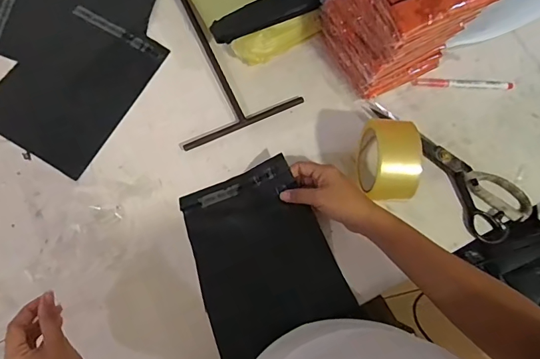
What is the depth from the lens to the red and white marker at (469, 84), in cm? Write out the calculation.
Edge pixels: (413, 82), (514, 85)
Real size across the line of sight ≈ 14.6 cm
Size in the image = √((514 − 413)² + (85 − 82)²) = 101 px
Focal length ≈ 420 px
Distance from the camera = focal length × real size / size in the image = 420 × 14.6 / 101 = 60.7 cm
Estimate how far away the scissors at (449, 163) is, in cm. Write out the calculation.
Edge pixels: (368, 101), (506, 239)
Real size across the line of sight ≈ 27.1 cm
Size in the image = √((506 − 368)² + (239 − 101)²) = 195 px
Distance from the camera = focal length × real size / size in the image = 420 × 27.1 / 195 = 58.4 cm
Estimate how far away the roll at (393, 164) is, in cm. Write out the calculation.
Edge pixels: (389, 119), (389, 201)
Real size across the line of sight ≈ 10.5 cm
Size in the image = 201 − 119 = 82 px
Distance from the camera = focal length × real size / size in the image = 420 × 10.5 / 82 = 53.8 cm
